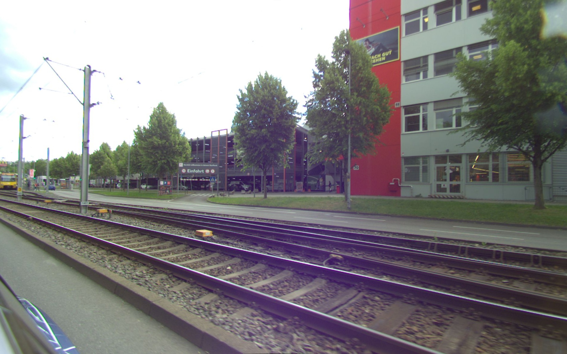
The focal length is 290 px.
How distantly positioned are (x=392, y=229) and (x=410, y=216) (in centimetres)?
801

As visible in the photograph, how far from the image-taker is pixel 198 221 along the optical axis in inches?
473

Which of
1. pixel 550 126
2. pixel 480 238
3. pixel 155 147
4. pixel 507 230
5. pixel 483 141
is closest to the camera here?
pixel 480 238

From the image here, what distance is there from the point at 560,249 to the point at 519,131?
35.5ft

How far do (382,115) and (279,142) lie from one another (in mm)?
9957

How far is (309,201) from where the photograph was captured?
25.0 metres

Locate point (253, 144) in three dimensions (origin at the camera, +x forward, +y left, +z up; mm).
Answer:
(26550, 2332, 2748)

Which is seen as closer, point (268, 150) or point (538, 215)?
point (538, 215)

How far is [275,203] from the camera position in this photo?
2584 centimetres

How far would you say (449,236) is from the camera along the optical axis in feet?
30.2

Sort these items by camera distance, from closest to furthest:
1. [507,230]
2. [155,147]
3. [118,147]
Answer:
1. [507,230]
2. [155,147]
3. [118,147]

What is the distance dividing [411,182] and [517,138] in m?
11.8

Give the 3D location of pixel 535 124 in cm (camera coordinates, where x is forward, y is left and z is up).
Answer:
(1395, -1214, 237)

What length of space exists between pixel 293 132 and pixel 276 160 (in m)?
3.00

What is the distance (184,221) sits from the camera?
11.0 meters

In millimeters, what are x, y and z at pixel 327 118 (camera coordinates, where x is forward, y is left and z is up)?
(21062, -3423, 3975)

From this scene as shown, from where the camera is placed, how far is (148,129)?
39184 millimetres

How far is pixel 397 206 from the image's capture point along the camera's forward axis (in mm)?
20023

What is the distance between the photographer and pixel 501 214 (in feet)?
51.1

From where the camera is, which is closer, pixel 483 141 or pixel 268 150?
pixel 483 141

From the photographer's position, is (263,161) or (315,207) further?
(263,161)

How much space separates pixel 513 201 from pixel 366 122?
11522mm

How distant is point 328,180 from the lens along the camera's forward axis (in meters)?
50.5
